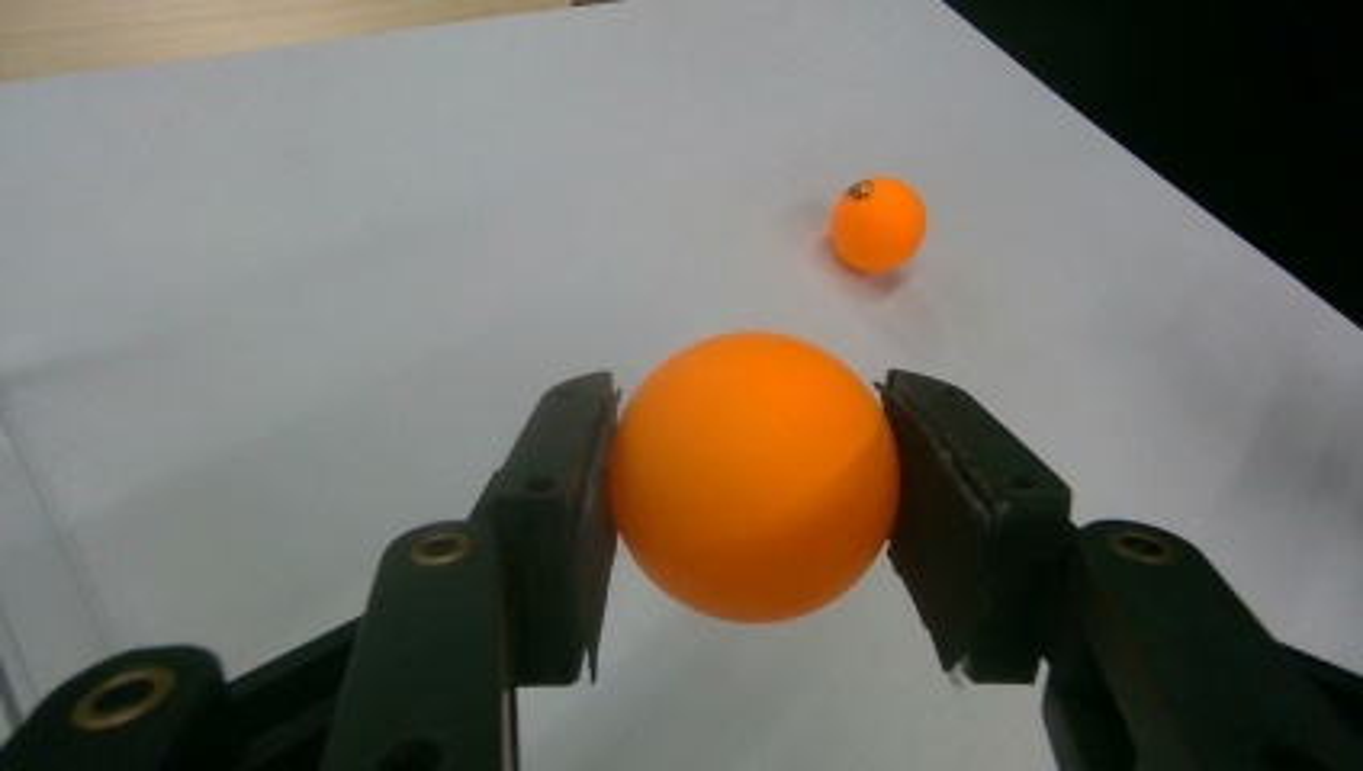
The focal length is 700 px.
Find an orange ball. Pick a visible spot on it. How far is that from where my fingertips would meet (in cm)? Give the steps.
Where the fingertips would meet: at (741, 431), depth: about 11.4 cm
Orange ball: at (753, 457), depth: about 7.3 cm
Forward = object depth - fingertip depth = 7.3 - 11.4 = -4.1 cm
Right of the fingertips: about -0.2 cm
Down from the fingertips: about 0.0 cm
Total distance = sqrt(forward^2 + right^2 + down^2) = sqrt((-4.1)^2 + (-0.2)^2 + 0.0^2) = 4.1 cm
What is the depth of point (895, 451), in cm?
8.9
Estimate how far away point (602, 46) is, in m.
0.348
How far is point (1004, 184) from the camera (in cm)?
39.1
